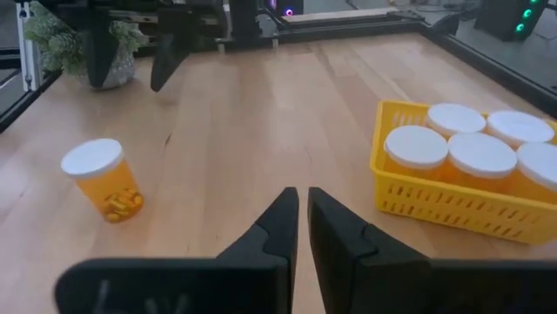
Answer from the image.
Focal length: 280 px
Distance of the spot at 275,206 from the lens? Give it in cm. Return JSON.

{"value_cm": 8.6}

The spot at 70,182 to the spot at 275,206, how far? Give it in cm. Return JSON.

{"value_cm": 30.5}

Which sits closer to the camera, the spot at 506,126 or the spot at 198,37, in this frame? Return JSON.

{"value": "spot at 506,126"}

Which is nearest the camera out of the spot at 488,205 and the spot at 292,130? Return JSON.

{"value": "spot at 488,205"}

